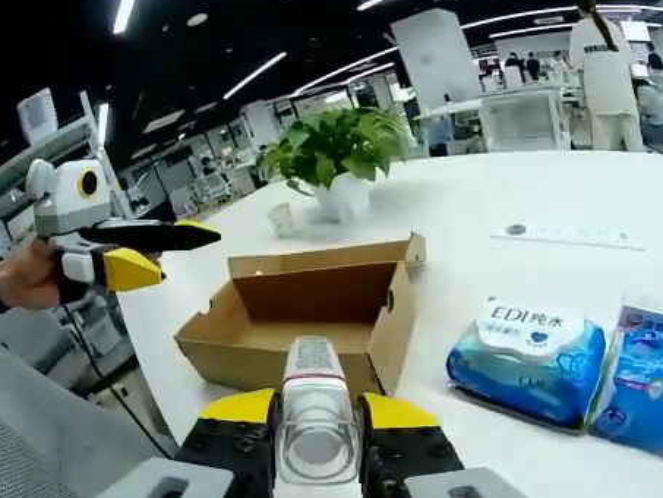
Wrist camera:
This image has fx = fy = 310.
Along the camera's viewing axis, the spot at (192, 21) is 2.40 m out.
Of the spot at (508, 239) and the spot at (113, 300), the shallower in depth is the spot at (508, 239).
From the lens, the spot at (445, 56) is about 4.26 m away.
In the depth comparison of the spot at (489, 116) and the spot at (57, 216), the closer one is the spot at (57, 216).
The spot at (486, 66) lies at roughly 4.59 m from the camera.
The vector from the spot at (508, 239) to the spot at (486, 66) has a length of 5.98 m.
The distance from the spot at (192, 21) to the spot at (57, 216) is 3.50 m.
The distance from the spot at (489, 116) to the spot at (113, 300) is 3.28 m.
